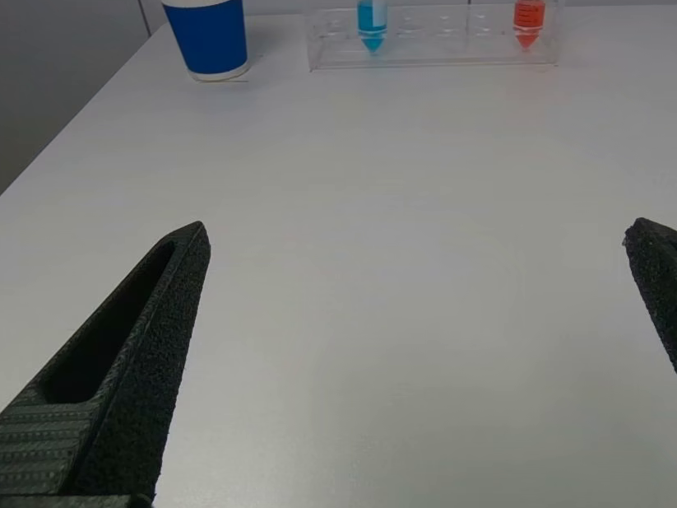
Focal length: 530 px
Operator: How far off is the spot at (452, 98) from whoever took this picture in millimetres?
Robot: 458 millimetres.
Operator: Identify whichever of the spot at (576, 370) and the spot at (159, 62) lies farther from the camera.
Robot: The spot at (159, 62).
Operator: If I'm looking through this camera, how far away is the spot at (299, 335) in millimetres?
Robot: 274 millimetres.
